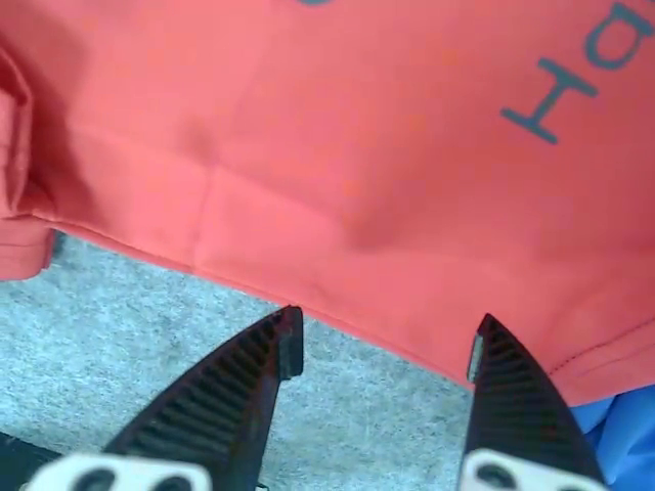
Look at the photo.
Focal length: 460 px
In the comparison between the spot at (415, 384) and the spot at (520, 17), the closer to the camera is the spot at (520, 17).
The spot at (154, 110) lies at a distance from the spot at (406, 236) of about 0.086 m.
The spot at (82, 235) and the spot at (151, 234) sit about 0.023 m from each other.
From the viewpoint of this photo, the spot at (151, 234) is 0.162 m away.
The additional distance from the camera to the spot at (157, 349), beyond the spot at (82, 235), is 0.041 m.
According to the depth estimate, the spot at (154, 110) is 0.134 m from the camera.
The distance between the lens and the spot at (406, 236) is 0.151 m.
